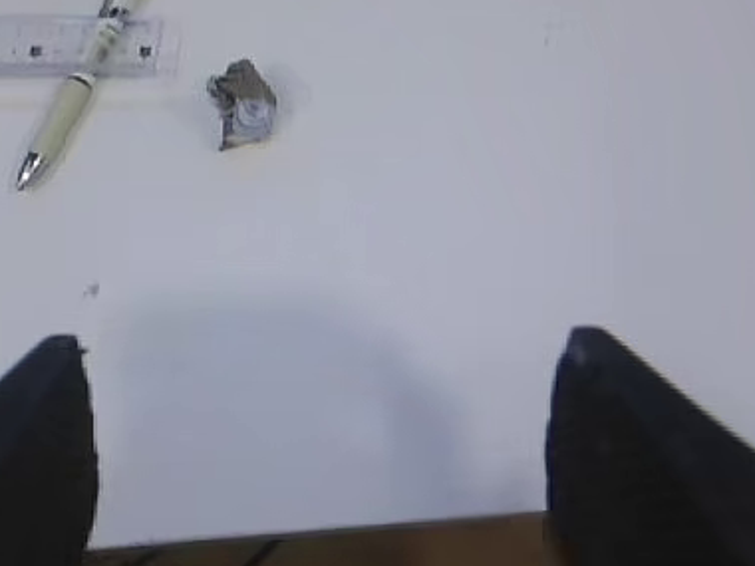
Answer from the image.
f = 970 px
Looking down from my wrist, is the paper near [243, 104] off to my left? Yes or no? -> Yes.
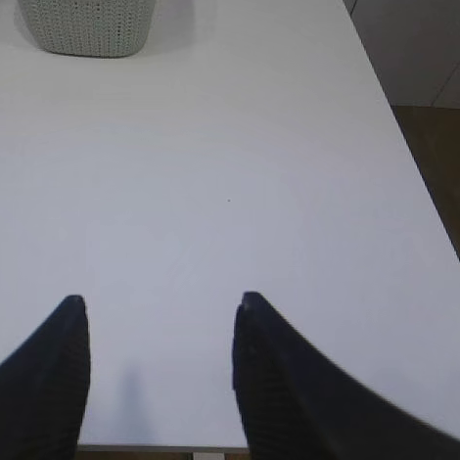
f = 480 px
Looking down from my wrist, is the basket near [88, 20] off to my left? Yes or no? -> Yes.
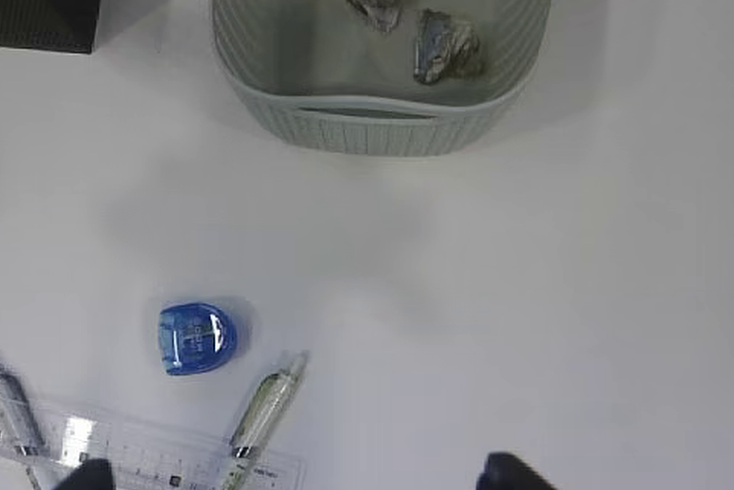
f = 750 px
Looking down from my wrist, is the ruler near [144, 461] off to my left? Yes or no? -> Yes.
